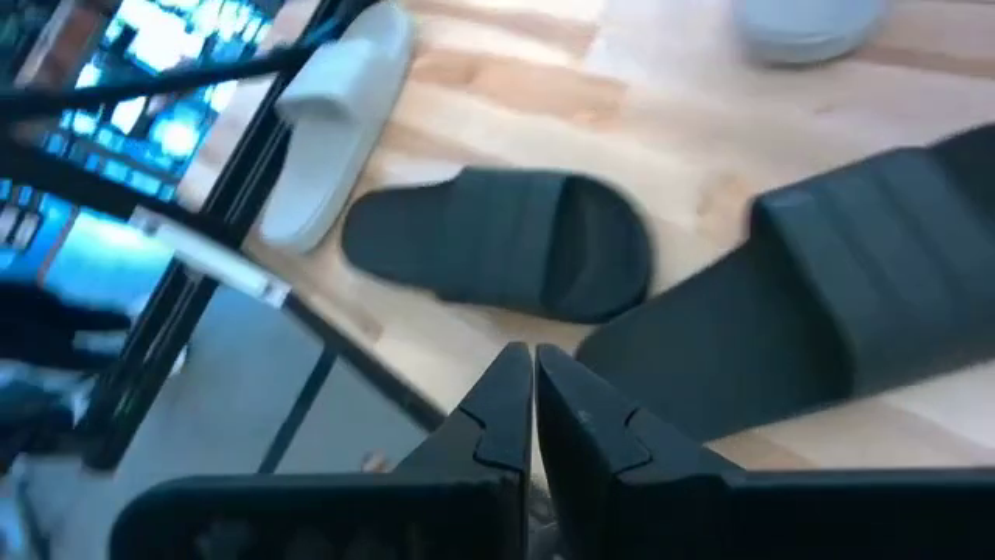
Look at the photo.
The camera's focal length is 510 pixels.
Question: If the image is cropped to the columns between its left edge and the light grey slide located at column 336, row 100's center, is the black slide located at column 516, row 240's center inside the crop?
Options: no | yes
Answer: no

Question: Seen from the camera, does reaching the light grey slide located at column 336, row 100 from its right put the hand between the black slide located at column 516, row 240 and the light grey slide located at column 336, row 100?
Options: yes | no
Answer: yes

